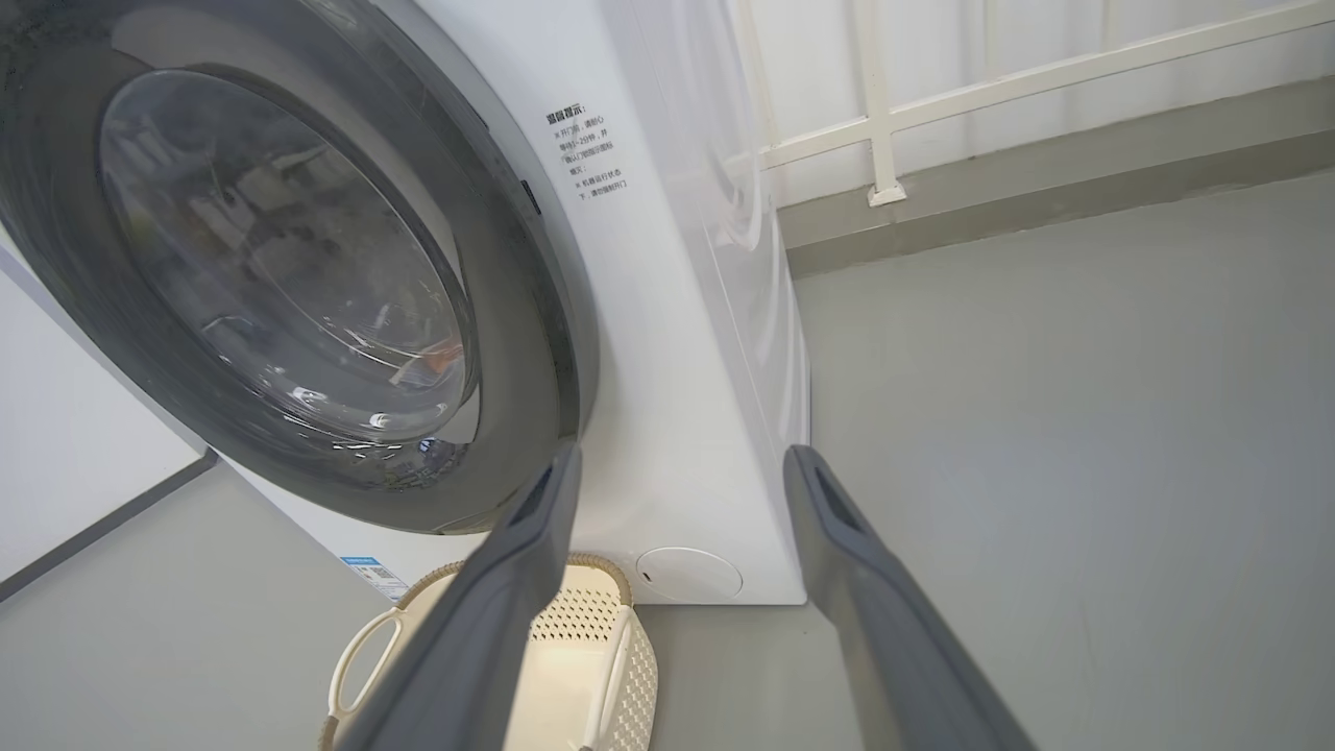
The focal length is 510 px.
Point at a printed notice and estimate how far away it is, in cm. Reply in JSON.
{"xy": [581, 137], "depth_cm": 25.8}
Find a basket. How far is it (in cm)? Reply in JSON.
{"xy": [563, 681], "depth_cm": 54.3}
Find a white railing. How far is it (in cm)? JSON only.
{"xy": [888, 118], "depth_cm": 91.1}
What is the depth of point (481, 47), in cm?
24.4
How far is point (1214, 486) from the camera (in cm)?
43.3
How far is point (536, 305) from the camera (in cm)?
28.1
